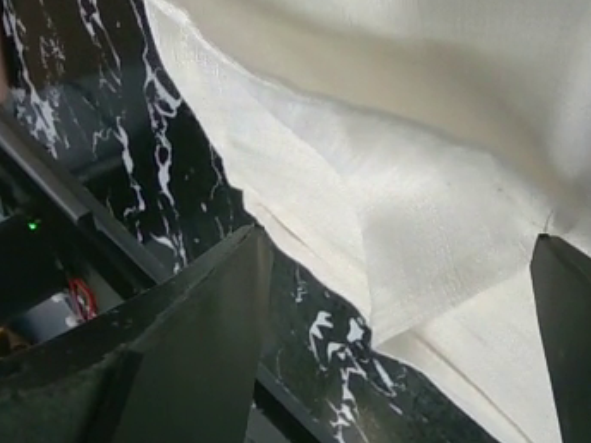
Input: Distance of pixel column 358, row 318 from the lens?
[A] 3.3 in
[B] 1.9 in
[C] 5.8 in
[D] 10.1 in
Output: D
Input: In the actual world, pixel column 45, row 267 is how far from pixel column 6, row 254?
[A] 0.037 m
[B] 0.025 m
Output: B
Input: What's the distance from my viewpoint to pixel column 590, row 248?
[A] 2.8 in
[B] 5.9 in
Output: B
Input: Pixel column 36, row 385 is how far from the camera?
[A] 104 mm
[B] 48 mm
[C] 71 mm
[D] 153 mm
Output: C
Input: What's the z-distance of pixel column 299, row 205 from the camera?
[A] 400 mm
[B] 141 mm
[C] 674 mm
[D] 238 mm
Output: D
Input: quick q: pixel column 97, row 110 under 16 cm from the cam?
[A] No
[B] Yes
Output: A
